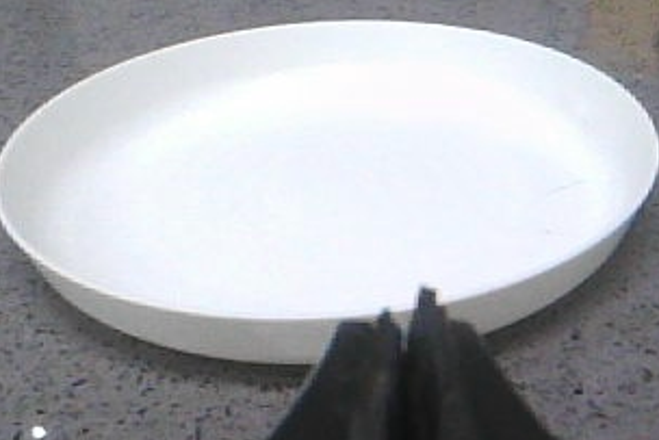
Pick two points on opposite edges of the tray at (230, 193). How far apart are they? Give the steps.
Actual size ≈ 17.5 cm
Edge pixels: (14, 240), (655, 133)
Apparent size = sqrt((655 - 14)^2 + (240 - 133)^2) = 650 px
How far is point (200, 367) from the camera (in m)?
0.245
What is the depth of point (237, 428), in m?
0.225
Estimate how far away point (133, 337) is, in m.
0.256
